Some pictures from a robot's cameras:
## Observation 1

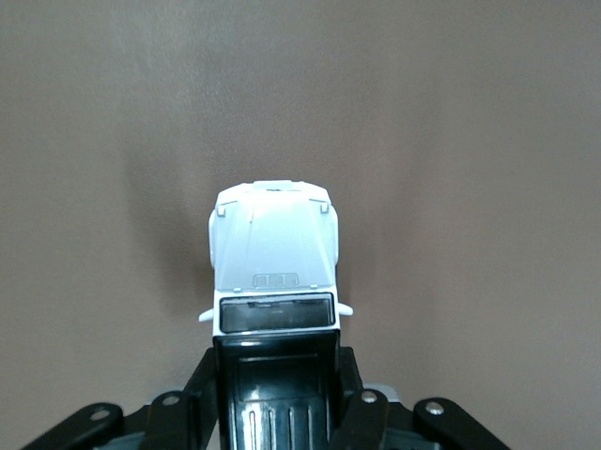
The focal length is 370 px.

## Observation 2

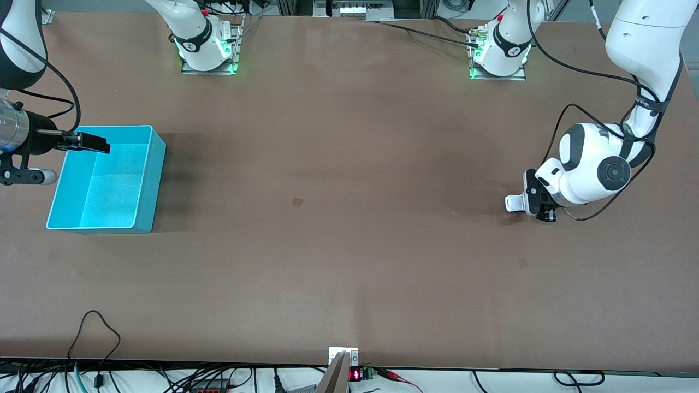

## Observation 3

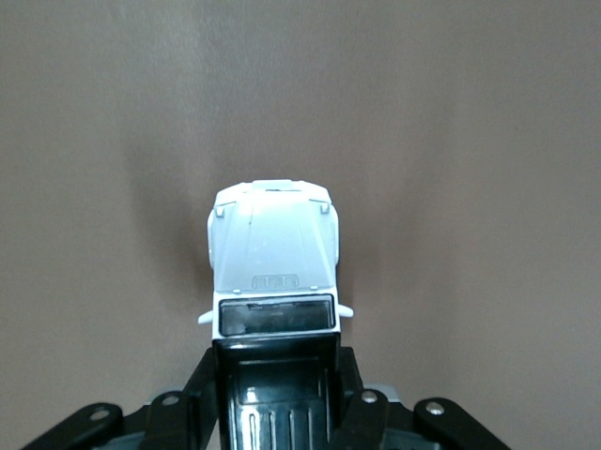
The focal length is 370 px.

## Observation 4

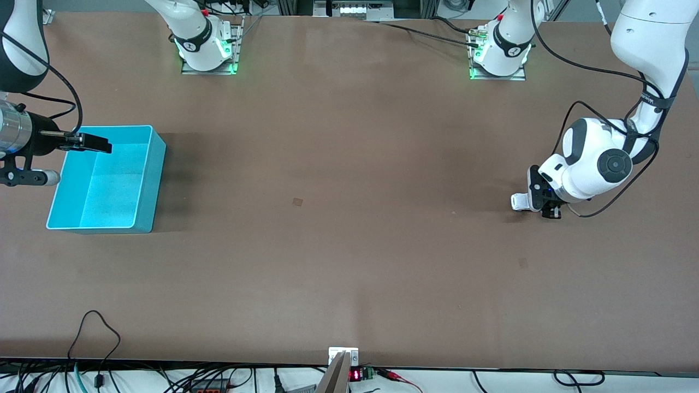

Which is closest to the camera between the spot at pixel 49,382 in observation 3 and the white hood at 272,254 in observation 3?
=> white hood at 272,254 in observation 3
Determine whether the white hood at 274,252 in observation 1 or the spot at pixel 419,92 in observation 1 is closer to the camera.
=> white hood at 274,252 in observation 1
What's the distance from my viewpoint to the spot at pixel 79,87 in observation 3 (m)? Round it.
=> 0.15
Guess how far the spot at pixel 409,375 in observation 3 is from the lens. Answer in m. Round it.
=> 0.18
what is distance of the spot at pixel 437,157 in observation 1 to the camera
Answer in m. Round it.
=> 0.18
